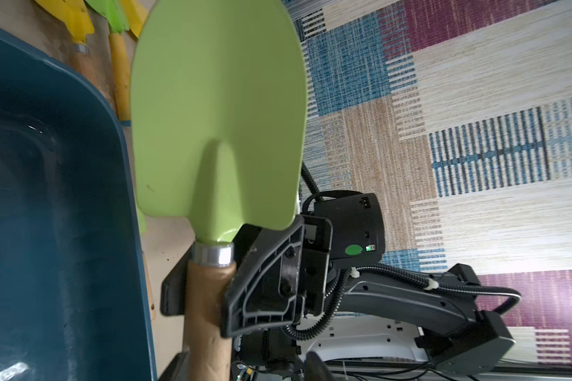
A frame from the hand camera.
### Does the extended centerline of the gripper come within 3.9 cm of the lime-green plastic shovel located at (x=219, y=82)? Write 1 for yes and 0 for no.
0

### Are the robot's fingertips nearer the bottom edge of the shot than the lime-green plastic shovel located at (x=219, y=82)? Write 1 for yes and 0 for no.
1

